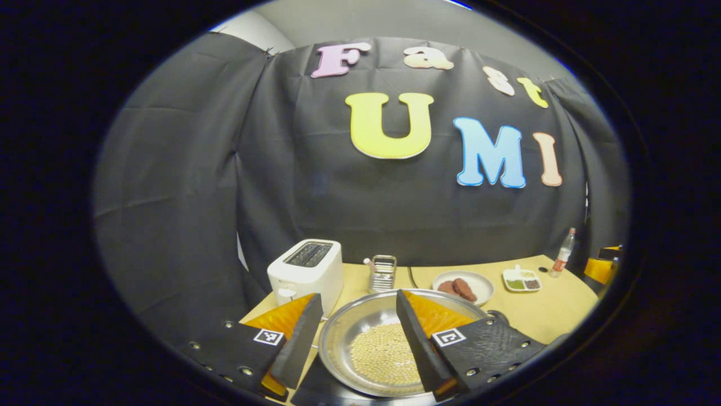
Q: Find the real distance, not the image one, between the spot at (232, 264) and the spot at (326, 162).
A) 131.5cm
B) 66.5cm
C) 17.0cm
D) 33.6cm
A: B) 66.5cm
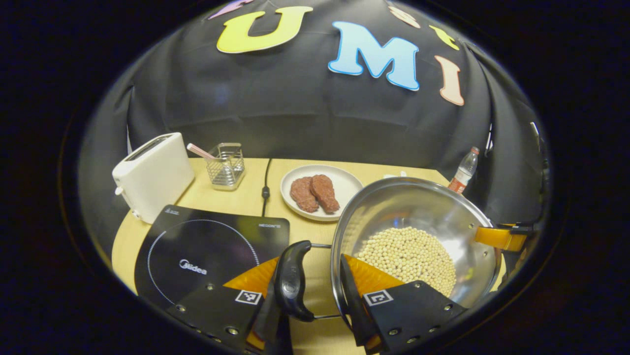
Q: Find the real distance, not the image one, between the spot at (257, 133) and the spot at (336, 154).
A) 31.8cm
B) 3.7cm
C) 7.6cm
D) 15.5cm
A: A) 31.8cm
